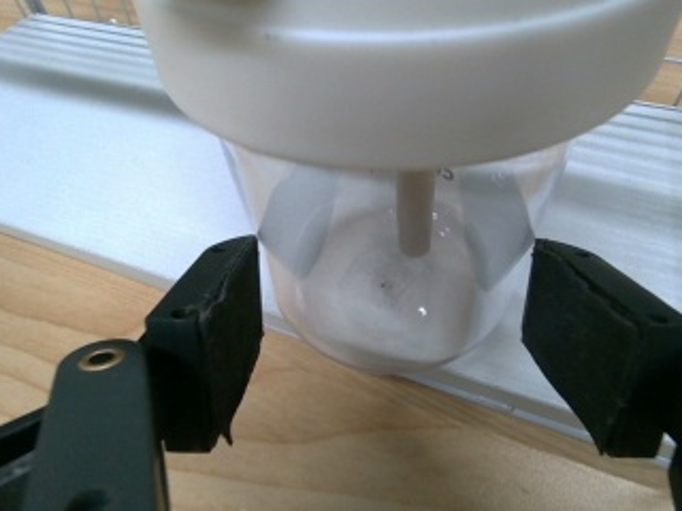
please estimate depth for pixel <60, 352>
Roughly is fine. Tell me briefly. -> Along the camera's viewing axis, pixel <60, 352> is 17 centimeters out.
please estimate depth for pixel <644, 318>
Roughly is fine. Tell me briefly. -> Along the camera's viewing axis, pixel <644, 318> is 7 centimeters out.
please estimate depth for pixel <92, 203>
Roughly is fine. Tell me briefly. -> Along the camera's viewing axis, pixel <92, 203> is 19 centimeters out.
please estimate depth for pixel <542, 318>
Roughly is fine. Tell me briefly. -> Along the camera's viewing axis, pixel <542, 318> is 9 centimeters out.
